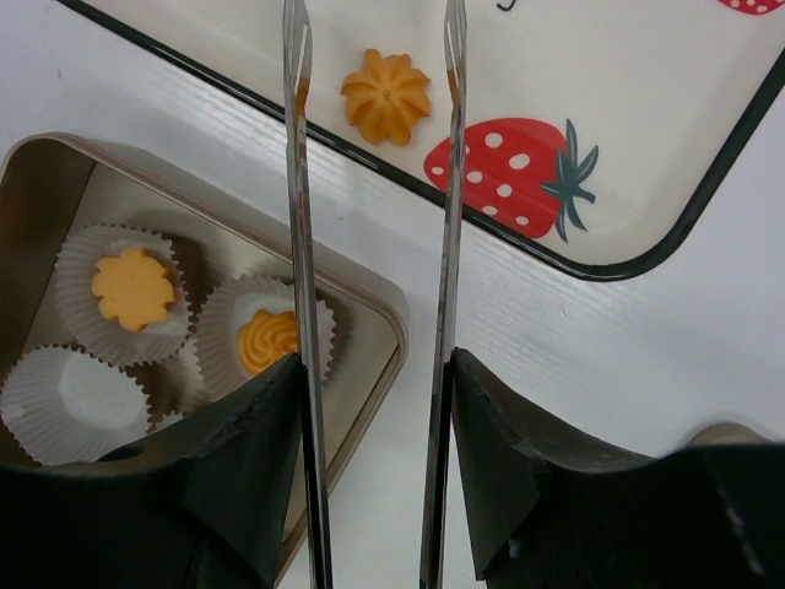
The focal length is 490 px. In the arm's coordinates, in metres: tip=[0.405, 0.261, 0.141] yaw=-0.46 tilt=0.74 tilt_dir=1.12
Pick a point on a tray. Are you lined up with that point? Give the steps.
Tray: at (66, 183)
Where the gripper would land if lowered straight down: (384, 326)
Offset right in the picture ≈ -0.155 m
Offset up in the picture ≈ 0.065 m
Picture right, in the arm's axes = (cos(yaw), sin(yaw)) = (cos(-0.46), sin(-0.46)) = (0.896, -0.444)
Picture up, in the arm's axes = (-sin(yaw), cos(yaw)) = (0.444, 0.896)
Move = offset right * picture right + offset up * picture up = -0.155 * (0.896, -0.444) + 0.065 * (0.444, 0.896) = (-0.110, 0.127) m
Target = tip + move = (0.405, 0.261) + (-0.110, 0.127) = (0.295, 0.388) m
Length of the move = sqrt((-0.110)^2 + 0.127^2) = 0.168 m
Lined up (within 0.02 m)? 0.168 >= 0.02, so no
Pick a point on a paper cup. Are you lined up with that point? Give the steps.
Paper cup: at (69, 408)
Where the gripper would land if lowered straight down: (384, 326)
Offset right in the picture ≈ -0.182 m
Offset up in the picture ≈ -0.057 m
Picture right, in the arm's axes = (cos(yaw), sin(yaw)) = (cos(-0.46), sin(-0.46)) = (0.896, -0.444)
Picture up, in the arm's axes = (-sin(yaw), cos(yaw)) = (0.444, 0.896)
Move = offset right * picture right + offset up * picture up = -0.182 * (0.896, -0.444) + (-0.057) * (0.444, 0.896) = (-0.188, 0.030) m
Target = tip + move = (0.405, 0.261) + (-0.188, 0.030) = (0.217, 0.291) m
Length of the move = sqrt((-0.188)^2 + 0.030^2) = 0.190 m
Lined up (within 0.02 m)? 0.190 >= 0.02, so no
